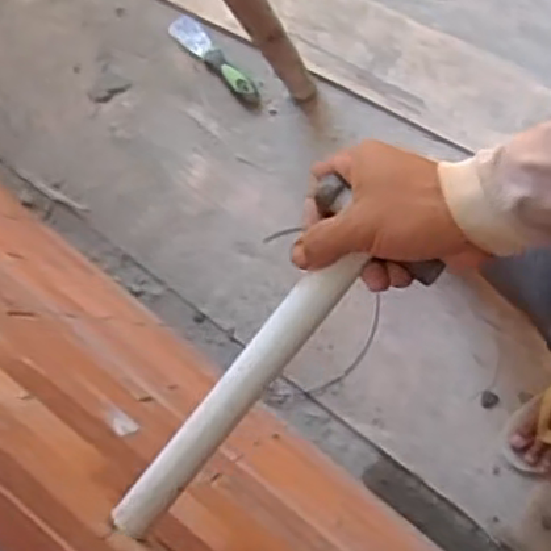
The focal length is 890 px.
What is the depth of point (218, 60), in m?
1.388
